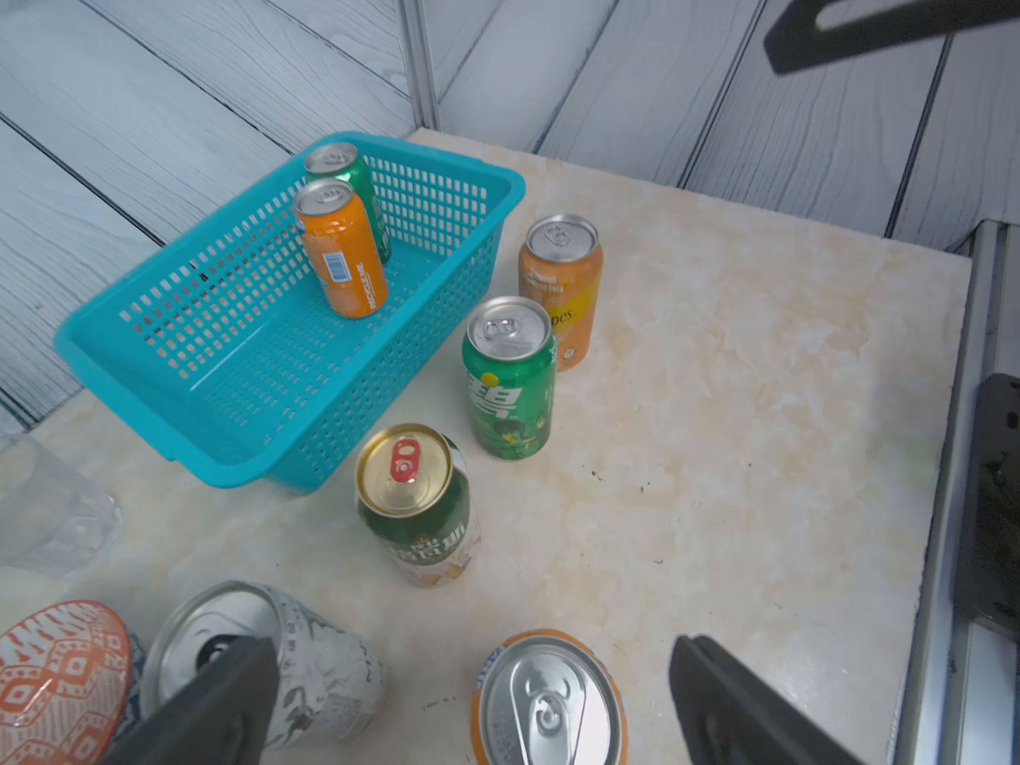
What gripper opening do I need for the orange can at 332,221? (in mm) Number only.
62
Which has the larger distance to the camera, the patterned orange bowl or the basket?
basket
